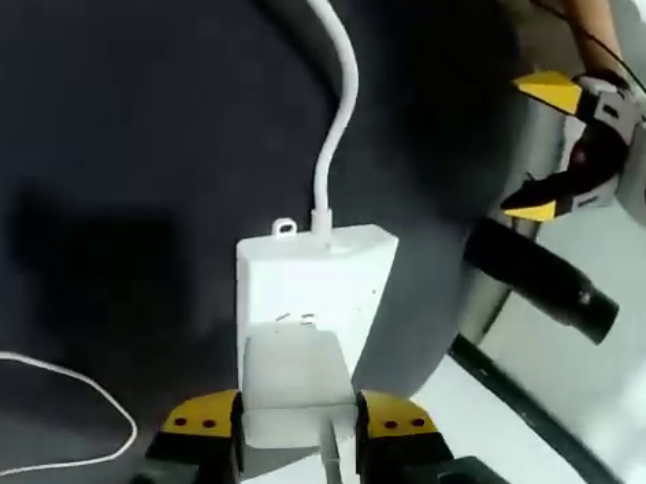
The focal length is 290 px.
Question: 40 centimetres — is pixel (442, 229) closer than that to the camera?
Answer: Yes

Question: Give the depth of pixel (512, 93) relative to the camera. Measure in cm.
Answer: 25.7 centimetres

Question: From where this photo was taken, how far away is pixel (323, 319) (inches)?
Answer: 6.5 inches

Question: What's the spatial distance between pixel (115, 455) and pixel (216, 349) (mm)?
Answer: 174 millimetres

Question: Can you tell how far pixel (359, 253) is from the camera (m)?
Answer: 0.162 metres

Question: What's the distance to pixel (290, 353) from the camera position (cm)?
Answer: 11.6 centimetres

